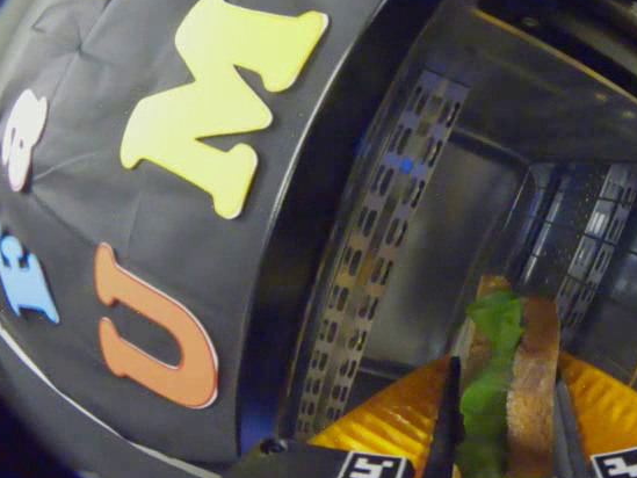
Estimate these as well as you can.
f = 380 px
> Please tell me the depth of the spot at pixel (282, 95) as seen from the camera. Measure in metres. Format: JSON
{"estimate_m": 0.489}
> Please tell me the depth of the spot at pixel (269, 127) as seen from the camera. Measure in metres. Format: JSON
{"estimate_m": 0.503}
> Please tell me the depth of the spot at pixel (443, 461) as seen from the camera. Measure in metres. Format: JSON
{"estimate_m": 0.075}
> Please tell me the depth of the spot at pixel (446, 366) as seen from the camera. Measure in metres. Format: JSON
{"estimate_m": 0.130}
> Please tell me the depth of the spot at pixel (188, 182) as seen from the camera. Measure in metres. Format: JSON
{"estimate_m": 0.554}
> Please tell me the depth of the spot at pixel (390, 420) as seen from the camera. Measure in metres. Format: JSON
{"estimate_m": 0.099}
